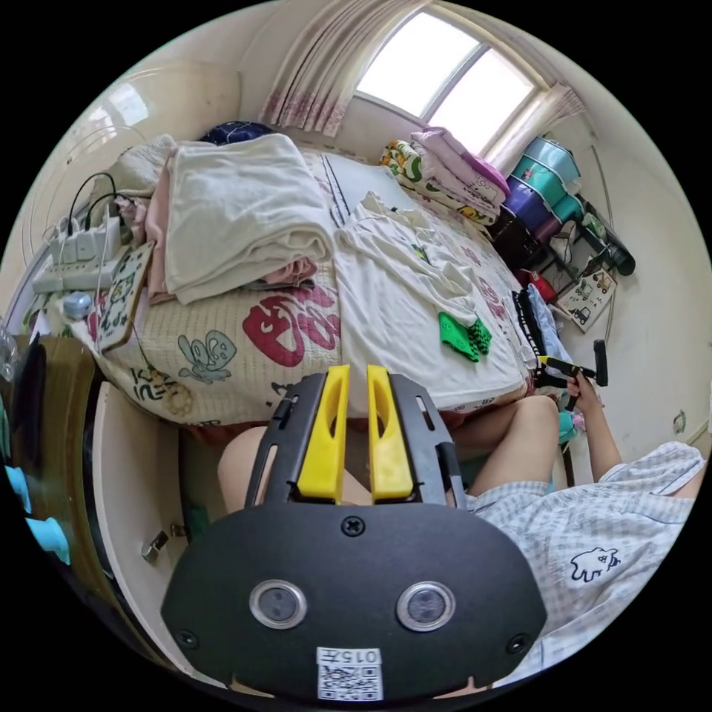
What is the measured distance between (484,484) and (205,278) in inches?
27.95

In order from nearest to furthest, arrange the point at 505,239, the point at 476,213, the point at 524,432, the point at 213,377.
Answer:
the point at 213,377
the point at 524,432
the point at 476,213
the point at 505,239

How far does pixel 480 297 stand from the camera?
0.650 m

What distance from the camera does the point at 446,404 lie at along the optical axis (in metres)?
0.361

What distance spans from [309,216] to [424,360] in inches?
12.20

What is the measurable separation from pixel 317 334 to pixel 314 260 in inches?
4.58

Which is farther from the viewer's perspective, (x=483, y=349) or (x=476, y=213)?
(x=476, y=213)

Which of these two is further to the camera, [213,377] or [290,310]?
[290,310]

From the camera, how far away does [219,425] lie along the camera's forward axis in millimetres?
355

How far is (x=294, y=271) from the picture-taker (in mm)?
306

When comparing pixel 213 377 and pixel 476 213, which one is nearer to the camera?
pixel 213 377

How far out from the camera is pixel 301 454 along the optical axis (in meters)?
0.070

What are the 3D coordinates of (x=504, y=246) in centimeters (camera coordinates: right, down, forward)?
(146.8, -115.2, 156.2)

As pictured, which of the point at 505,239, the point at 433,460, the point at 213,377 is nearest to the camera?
the point at 433,460

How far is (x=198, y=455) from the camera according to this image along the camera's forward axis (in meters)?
0.537

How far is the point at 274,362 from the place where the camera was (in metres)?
0.286

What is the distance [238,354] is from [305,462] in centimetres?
24.7

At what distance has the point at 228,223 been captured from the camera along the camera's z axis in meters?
0.206

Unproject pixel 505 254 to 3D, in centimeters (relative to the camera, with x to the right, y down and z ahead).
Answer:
(151.4, -109.9, 162.8)

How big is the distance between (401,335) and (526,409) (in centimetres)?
53.1

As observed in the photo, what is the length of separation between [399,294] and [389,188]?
3.200 feet

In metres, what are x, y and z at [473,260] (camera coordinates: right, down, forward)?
(0.599, -0.523, 0.895)

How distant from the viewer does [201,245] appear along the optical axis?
0.210m
